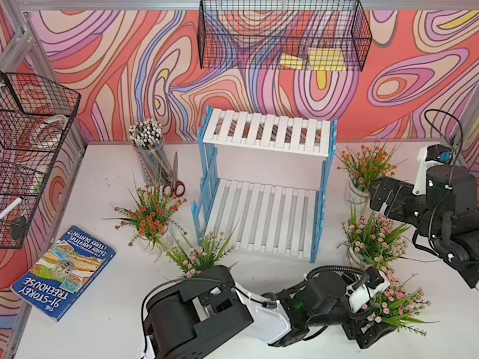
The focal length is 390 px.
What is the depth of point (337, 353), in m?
0.834
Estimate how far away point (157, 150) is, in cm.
103.0
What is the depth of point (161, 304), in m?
0.532
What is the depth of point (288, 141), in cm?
85.0
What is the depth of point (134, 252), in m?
0.982
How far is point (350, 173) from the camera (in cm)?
102.0
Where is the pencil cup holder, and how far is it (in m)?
(145, 134), 0.986 m
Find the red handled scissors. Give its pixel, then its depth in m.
(176, 188), 1.111 m
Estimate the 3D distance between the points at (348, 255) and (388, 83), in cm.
52.8
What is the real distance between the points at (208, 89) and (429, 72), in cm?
61.9
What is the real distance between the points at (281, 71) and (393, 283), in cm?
63.0
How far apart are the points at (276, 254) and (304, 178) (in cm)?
26.9
